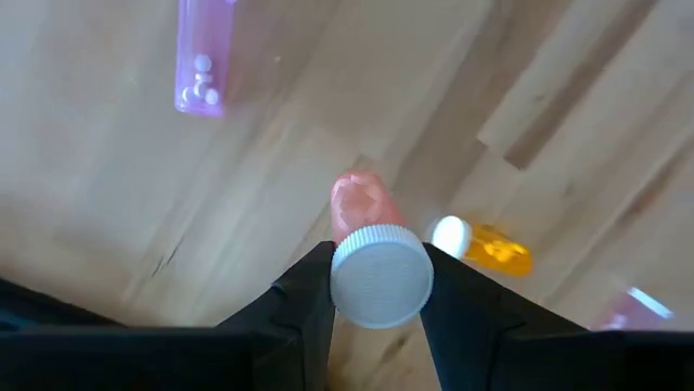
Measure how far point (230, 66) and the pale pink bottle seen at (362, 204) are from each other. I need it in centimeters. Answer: Roughly 12.3cm.
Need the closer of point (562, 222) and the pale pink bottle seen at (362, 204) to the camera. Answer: The pale pink bottle seen at (362, 204) is nearer the lens.
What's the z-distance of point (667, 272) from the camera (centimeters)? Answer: It's 28.8cm away.
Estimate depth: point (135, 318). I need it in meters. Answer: Close to 0.227m.
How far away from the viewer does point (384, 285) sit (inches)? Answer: Roughly 3.3in from the viewpoint.
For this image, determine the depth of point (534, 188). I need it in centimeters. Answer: Somewhere near 24.5cm.
